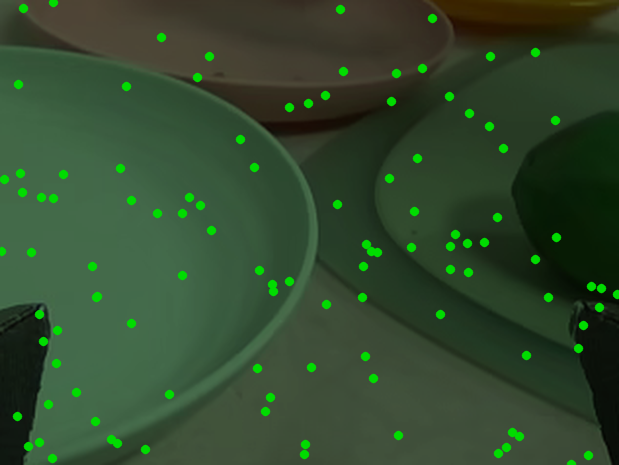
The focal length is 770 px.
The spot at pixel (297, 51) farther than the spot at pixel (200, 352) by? around 17.5 centimeters
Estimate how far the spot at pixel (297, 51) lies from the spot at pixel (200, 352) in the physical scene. around 20.7 centimeters
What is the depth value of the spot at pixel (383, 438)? around 17.2 centimeters
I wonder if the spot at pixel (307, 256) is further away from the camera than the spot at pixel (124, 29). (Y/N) N
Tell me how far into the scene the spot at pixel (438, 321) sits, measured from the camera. around 20.7 centimeters
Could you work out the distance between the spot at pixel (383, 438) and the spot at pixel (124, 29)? around 24.0 centimeters
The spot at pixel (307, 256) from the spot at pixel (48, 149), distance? around 11.2 centimeters
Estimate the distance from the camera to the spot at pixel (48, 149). around 24.5 centimeters
